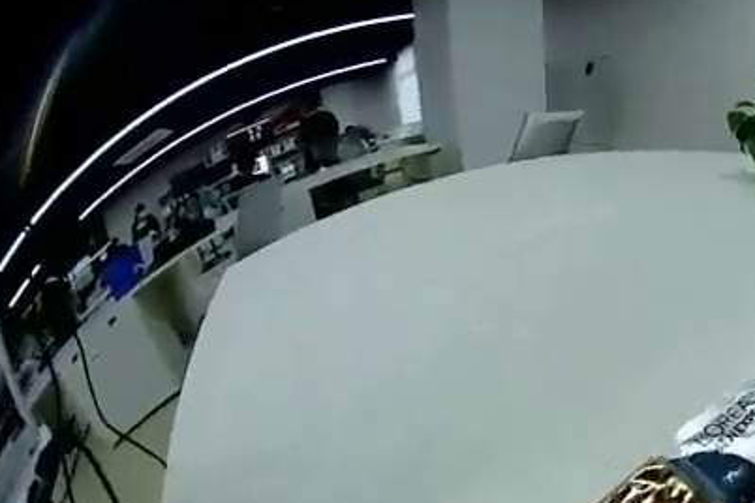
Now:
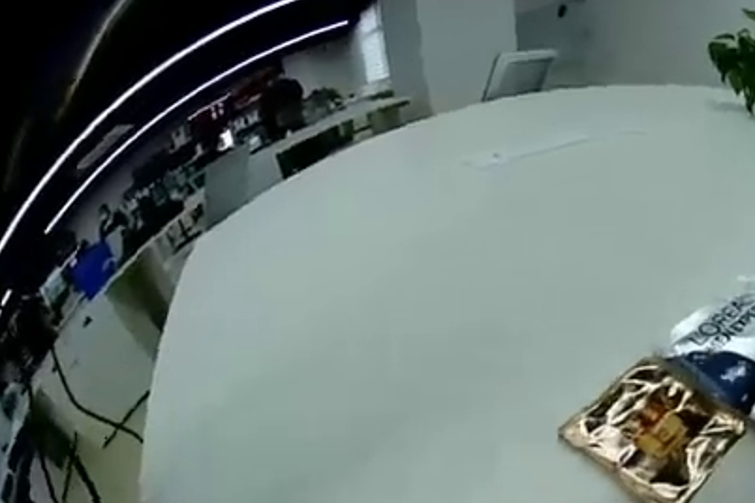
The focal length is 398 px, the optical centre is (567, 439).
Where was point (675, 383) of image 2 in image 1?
[678, 484]
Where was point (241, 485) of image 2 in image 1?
out of view
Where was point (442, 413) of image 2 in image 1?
[459, 499]
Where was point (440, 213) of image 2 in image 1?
[464, 285]
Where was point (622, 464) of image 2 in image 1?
out of view
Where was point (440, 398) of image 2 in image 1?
[458, 484]
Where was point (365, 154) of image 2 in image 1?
[390, 208]
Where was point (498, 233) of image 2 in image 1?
[519, 315]
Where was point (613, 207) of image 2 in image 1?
[630, 294]
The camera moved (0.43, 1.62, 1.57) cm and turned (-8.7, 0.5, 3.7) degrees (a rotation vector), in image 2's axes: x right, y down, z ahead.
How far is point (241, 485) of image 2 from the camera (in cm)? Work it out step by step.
Same point in image 1: out of view, so can't triangulate
Depth ≈ 16.6 cm
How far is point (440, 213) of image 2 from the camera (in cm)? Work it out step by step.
Same point in image 1: (464, 285)
Lens distortion: too large to triangulate
Depth ≈ 31.1 cm
